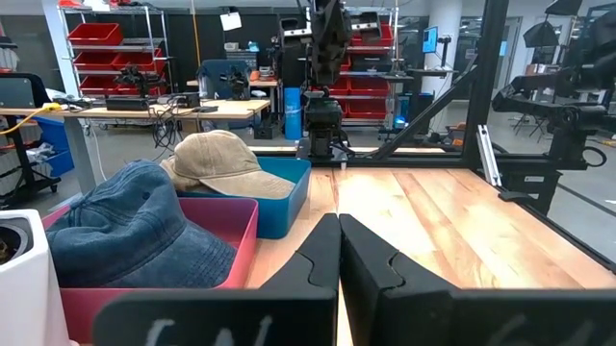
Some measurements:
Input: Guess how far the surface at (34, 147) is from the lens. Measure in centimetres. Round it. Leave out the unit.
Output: 297
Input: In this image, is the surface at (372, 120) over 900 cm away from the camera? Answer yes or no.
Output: no
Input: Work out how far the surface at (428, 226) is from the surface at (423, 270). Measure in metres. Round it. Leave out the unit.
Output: 0.47
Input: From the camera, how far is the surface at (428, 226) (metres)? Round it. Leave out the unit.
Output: 0.50
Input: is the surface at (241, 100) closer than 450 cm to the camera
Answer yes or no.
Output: yes
